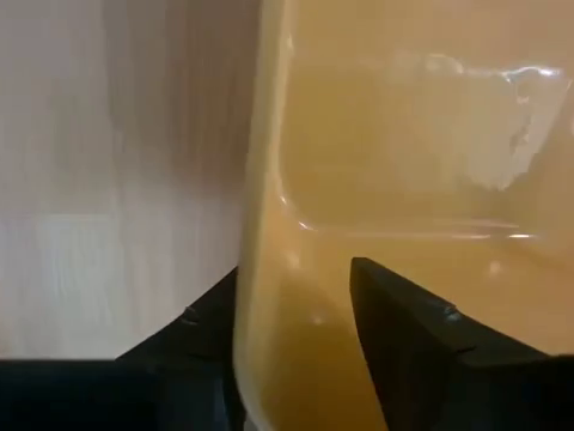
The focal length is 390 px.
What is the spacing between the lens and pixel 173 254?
0.463 ft

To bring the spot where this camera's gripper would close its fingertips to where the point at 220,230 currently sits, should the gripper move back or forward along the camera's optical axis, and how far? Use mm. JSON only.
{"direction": "forward", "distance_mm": 31}

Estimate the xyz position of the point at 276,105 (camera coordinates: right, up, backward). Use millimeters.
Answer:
(-3, 33, -119)

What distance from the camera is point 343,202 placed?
5.38 inches

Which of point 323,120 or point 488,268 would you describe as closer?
point 323,120

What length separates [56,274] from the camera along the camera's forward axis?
136 mm

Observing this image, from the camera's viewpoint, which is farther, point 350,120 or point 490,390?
point 350,120

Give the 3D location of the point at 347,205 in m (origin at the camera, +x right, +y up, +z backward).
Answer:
(0.021, 0.004, -0.137)

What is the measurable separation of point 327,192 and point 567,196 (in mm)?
96

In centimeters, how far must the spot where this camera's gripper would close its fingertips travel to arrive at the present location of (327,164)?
4.1

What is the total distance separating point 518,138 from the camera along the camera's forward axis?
5.42 inches

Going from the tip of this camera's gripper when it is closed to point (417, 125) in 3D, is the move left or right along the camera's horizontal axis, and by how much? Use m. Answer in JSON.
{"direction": "right", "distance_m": 0.035}

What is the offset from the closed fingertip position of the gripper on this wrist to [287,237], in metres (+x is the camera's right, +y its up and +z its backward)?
(-0.008, 0.011, -0.022)

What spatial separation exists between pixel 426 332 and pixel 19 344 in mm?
153

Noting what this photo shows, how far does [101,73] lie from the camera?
0.358ft

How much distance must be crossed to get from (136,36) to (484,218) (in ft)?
0.44

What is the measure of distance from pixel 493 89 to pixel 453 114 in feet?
0.05

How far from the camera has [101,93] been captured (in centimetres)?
11.2

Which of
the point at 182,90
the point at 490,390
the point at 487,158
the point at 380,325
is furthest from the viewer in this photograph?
the point at 487,158

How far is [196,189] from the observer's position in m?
0.13

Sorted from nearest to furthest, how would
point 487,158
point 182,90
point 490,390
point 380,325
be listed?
point 490,390
point 380,325
point 182,90
point 487,158

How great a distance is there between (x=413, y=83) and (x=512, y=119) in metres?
0.04

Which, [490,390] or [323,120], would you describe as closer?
[490,390]

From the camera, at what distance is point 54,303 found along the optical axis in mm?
141

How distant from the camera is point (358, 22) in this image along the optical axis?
11.3 cm

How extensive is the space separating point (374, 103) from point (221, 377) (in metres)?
0.10

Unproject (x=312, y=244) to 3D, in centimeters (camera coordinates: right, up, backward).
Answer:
(0.9, -1.0, -13.5)
